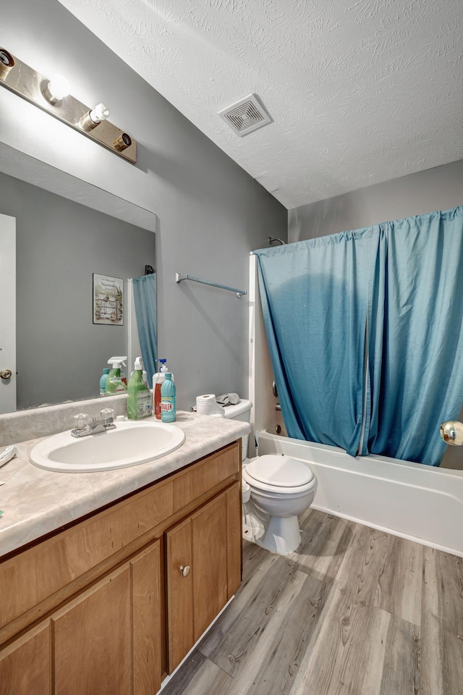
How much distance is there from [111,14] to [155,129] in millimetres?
409

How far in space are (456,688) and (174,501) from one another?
1.13 metres

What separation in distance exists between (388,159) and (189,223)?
1.44 metres

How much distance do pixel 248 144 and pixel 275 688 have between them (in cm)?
256

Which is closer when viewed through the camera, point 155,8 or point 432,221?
point 155,8

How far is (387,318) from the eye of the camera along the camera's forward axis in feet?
6.18

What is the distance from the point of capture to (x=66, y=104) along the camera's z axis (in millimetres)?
1111

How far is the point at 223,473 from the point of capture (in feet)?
3.63

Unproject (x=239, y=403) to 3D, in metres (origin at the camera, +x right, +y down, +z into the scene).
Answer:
(0.05, 0.36, 1.86)

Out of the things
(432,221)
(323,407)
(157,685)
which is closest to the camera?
(157,685)

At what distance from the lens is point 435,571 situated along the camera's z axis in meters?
1.46

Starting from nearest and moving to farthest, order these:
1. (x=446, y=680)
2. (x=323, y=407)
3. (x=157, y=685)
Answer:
(x=157, y=685) → (x=446, y=680) → (x=323, y=407)

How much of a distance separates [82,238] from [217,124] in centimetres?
111

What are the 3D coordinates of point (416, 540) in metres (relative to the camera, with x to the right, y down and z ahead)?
(1.05, 1.10, 1.67)

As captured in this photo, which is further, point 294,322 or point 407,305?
point 294,322

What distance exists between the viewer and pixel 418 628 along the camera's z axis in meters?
1.17

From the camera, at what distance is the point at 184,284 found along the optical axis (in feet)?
5.46

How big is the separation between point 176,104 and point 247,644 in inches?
98.1

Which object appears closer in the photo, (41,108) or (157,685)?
(157,685)

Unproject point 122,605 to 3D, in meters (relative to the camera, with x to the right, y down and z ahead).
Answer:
(-0.28, 0.65, 0.74)

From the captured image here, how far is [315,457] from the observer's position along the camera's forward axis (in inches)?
79.9

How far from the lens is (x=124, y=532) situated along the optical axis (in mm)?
750

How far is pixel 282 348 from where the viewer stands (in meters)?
2.25
